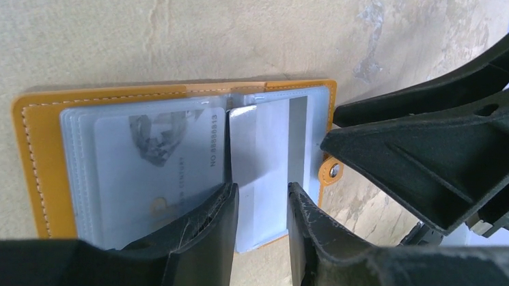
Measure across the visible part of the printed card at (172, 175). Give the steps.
Physical size ≈ 5.2 cm
Endpoints: (98, 182), (222, 171)
Apparent size = √((222 - 98)² + (182 - 171)²) = 124 px
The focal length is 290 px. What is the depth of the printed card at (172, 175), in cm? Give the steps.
Depth = focal length × physical size / apparent size = 290 × 5.2 / 124 = 12.2 cm
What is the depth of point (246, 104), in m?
0.145
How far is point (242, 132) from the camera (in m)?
0.146
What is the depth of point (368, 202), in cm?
28.2
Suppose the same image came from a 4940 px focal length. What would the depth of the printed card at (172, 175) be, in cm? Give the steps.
Depth = focal length × physical size / apparent size = 4940 × 5.2 / 124 = 207.2 cm
